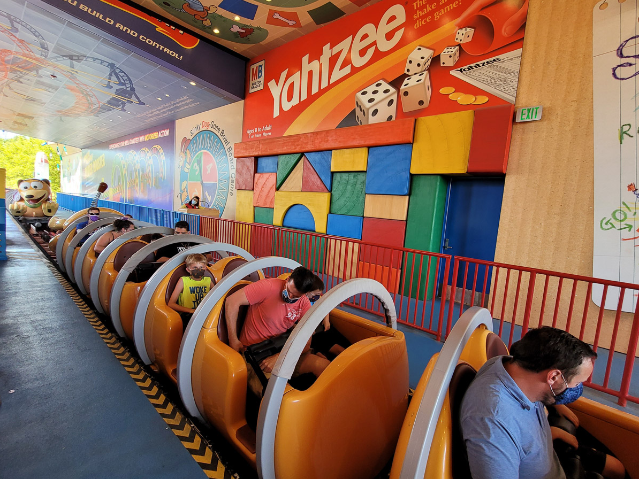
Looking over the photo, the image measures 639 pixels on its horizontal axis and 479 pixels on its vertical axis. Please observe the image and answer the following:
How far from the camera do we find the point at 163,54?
6716mm

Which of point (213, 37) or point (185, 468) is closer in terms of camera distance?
point (185, 468)

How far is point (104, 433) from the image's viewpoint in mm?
1988

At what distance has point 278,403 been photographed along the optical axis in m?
1.38

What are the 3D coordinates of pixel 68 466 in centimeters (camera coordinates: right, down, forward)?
(-138, 125, 174)

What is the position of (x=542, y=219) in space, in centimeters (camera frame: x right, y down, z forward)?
(271, -24, 389)

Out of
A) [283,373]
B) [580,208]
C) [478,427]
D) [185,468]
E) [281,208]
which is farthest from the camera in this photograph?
[281,208]

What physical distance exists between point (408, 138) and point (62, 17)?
6.45m

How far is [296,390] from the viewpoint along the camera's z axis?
4.58 ft

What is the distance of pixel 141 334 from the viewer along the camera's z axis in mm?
2664

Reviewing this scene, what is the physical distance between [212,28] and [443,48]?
16.7 feet

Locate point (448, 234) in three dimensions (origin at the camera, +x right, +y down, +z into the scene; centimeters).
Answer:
(202, -7, 497)

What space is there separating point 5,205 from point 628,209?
10179 mm

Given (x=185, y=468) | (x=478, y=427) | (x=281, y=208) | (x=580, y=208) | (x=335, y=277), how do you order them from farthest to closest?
(x=281, y=208) > (x=335, y=277) > (x=580, y=208) > (x=185, y=468) > (x=478, y=427)

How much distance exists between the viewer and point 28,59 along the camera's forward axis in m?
7.83

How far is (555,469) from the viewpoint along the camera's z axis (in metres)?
1.21

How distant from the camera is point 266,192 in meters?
7.32

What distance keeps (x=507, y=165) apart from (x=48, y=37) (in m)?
9.09

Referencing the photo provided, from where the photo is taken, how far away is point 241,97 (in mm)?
8285

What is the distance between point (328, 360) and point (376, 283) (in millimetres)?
608

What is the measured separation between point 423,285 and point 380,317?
93 cm

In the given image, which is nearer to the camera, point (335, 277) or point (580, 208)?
point (580, 208)

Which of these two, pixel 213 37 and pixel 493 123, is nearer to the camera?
pixel 493 123
